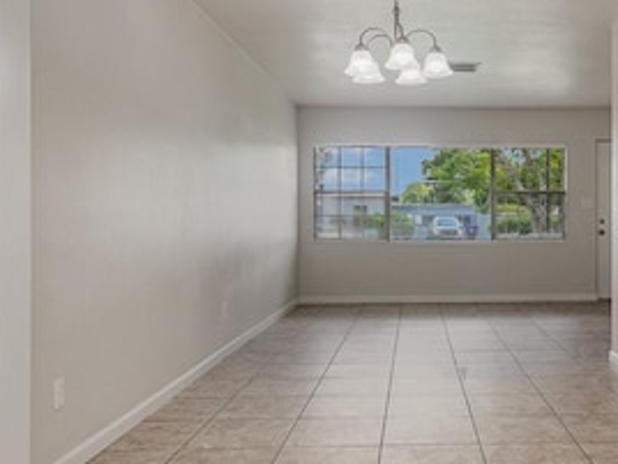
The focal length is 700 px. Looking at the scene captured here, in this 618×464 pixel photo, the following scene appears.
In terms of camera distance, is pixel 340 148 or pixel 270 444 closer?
pixel 270 444

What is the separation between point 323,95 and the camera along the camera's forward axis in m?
8.02

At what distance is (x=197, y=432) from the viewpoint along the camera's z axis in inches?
147

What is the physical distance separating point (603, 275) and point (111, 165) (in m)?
6.84

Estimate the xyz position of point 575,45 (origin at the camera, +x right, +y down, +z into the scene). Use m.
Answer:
(2.12, -1.49, 5.26)

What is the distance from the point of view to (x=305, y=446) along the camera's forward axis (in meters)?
3.42

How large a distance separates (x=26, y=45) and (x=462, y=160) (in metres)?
6.81

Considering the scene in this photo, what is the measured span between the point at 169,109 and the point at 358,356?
2394 mm

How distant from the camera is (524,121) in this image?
8.54 m

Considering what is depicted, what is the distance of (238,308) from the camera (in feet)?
19.7

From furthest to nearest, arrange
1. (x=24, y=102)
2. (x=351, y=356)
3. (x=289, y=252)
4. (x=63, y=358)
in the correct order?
(x=289, y=252) > (x=351, y=356) > (x=63, y=358) > (x=24, y=102)

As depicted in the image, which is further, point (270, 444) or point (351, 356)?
point (351, 356)

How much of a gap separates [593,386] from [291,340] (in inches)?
113

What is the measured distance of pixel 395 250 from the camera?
8896 millimetres

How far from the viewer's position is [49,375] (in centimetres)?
308

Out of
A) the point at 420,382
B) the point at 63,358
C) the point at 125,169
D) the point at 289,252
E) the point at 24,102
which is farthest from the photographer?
the point at 289,252

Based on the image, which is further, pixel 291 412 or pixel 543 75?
pixel 543 75

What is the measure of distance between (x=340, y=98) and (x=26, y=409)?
6.02 metres

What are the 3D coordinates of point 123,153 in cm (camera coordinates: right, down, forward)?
(-87, -39, 372)

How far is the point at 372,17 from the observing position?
4696 millimetres

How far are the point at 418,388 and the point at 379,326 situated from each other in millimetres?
2607

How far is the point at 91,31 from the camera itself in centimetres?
338

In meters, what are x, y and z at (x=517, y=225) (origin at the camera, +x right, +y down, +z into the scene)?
(2.71, -0.09, 8.73)
